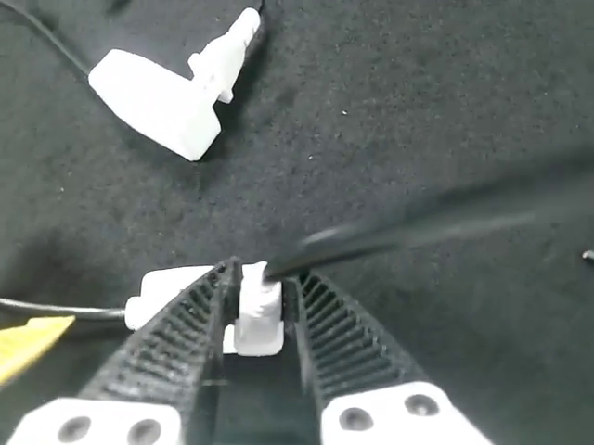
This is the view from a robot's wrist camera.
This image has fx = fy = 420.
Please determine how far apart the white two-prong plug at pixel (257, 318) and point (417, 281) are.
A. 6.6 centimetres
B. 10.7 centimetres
A. 6.6 centimetres
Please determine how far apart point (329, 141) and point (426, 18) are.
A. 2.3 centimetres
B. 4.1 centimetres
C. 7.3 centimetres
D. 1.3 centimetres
C. 7.3 centimetres
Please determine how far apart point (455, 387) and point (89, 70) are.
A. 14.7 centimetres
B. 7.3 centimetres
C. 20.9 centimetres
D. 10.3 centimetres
C. 20.9 centimetres
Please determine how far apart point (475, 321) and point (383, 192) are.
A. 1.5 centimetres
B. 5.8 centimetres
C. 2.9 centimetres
B. 5.8 centimetres
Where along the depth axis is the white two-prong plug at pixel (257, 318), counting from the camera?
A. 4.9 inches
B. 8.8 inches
A. 4.9 inches
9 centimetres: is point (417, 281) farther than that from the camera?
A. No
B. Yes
B. Yes
